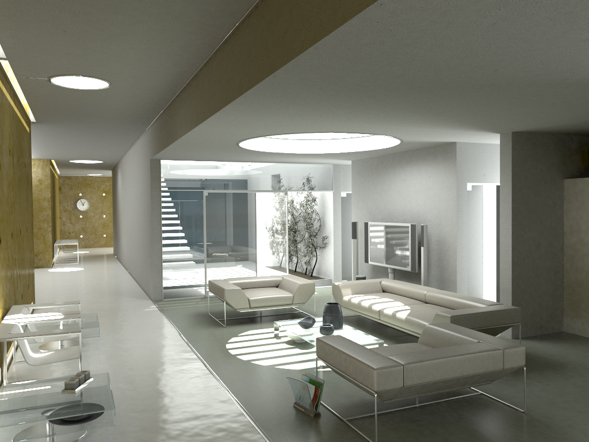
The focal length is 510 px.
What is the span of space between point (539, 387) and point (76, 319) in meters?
4.61

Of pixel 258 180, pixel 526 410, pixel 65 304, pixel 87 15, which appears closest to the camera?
pixel 87 15

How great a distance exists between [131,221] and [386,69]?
10.9 metres

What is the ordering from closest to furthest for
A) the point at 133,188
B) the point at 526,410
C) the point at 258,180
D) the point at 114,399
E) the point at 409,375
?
the point at 409,375
the point at 526,410
the point at 114,399
the point at 258,180
the point at 133,188

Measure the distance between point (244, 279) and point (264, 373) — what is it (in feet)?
10.2

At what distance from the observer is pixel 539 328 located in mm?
6871

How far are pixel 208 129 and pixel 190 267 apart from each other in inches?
178

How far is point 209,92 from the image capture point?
534cm

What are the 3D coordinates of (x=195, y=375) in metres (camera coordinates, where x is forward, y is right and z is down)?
(5.35, -1.04, 1.62)

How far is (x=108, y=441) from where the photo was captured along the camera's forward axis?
3850 mm

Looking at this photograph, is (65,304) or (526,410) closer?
(526,410)

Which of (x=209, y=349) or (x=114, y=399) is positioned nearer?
(x=114, y=399)

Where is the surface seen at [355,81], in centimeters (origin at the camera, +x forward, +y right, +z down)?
(387, 46, -106)

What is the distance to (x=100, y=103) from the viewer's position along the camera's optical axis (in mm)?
7475

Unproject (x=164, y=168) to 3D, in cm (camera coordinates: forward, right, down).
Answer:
(981, -250, -101)

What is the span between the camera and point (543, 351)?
6077 mm

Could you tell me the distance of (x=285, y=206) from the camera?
424 inches

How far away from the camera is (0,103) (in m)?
5.42

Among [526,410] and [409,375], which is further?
[526,410]

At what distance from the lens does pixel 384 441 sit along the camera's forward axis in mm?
3810

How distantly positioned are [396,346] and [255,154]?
512 cm

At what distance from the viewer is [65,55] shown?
202 inches

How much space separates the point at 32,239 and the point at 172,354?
4.40m
